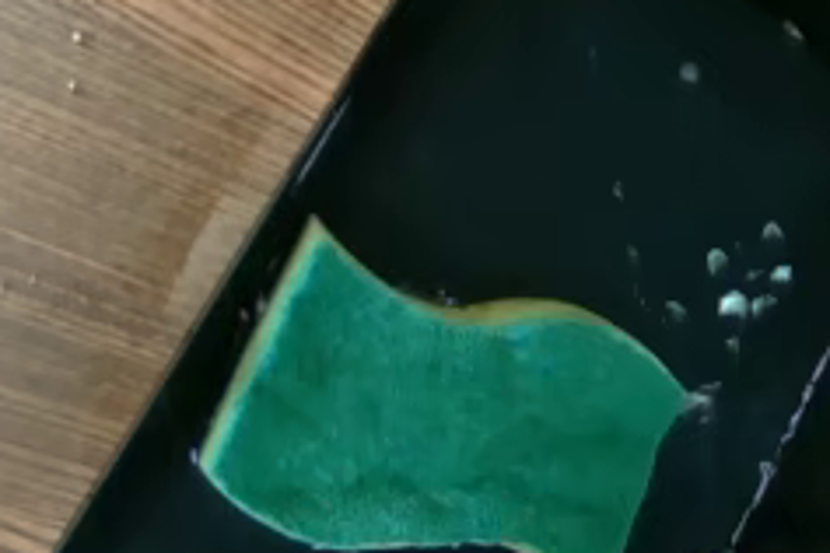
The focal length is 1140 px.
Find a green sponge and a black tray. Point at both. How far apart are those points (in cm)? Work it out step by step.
Green sponge: pixel (429, 425), depth ~ 31.3 cm
Black tray: pixel (646, 85), depth ~ 32.9 cm
Difference across the image ~ 11.4 cm
Depth difference = 32.9 - 31.3 = 1.6 cm
Total distance = sqrt(difference across the image**2 + depth difference**2) = sqrt(11.4**2 + 1.6**2) = 11.5 cm
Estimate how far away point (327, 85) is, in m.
0.29
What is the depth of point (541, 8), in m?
0.32
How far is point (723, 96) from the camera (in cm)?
33.8
